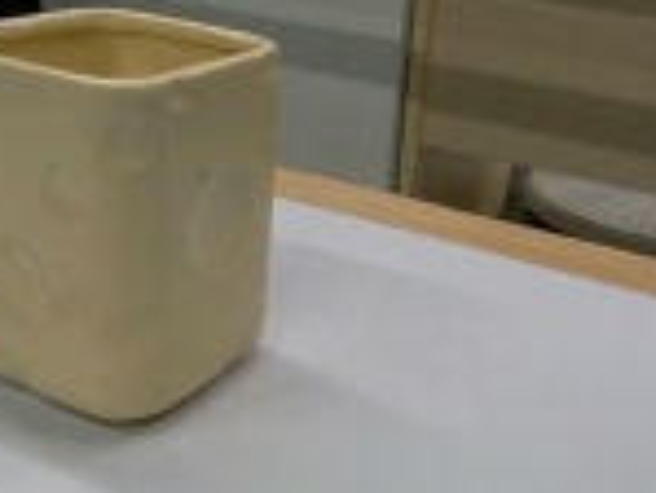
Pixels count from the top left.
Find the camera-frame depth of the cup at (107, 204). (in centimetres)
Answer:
25.5
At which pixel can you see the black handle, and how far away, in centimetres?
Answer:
Black handle not found
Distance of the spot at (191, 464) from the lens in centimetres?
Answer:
27.6
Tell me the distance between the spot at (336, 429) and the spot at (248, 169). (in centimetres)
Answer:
8.5
